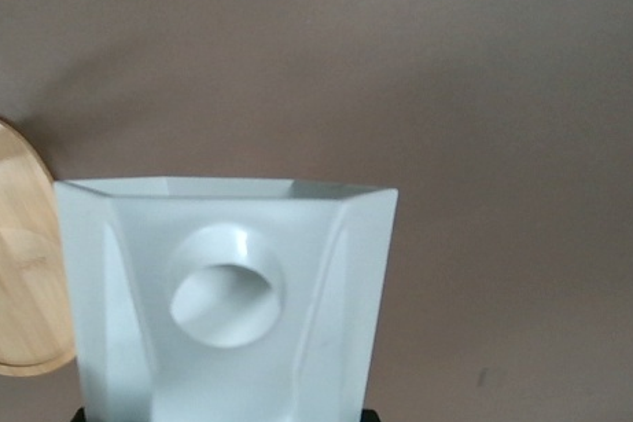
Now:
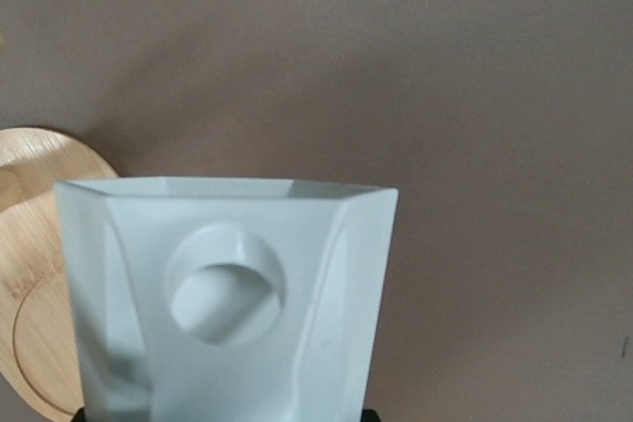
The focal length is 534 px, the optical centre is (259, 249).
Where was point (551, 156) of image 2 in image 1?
[428, 199]
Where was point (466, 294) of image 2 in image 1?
hidden
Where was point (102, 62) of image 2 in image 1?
[39, 65]
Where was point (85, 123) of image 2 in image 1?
[20, 114]
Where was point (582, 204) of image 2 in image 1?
[454, 245]
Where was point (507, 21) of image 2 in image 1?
[399, 77]
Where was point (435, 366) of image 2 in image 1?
hidden
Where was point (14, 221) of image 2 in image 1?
out of view
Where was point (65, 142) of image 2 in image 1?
out of view
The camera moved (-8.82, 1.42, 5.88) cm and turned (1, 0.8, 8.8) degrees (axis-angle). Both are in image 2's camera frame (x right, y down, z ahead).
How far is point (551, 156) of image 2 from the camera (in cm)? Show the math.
Match in image 1: (428, 199)
Lens distortion: small
Without the rotation = (428, 199) rotated by (-1, -0.8, -8.8) degrees = (411, 184)
Disparity in x = 411 - 551 = -140 px
Pixels from centre = 411 - 259 = 152 px
Depth = (focal length · move right - pixels from centre · move ahead) / disparity = (534 · (-8.82) - 152 · 5.88) / (-140) = (-4709.88 - 893.76) / (-140) = -5603.64 / (-140) = 40.0 cm
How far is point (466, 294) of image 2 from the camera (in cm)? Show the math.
Match in image 1: hidden, so can't triangulate
Depth ≈ 41.0 cm
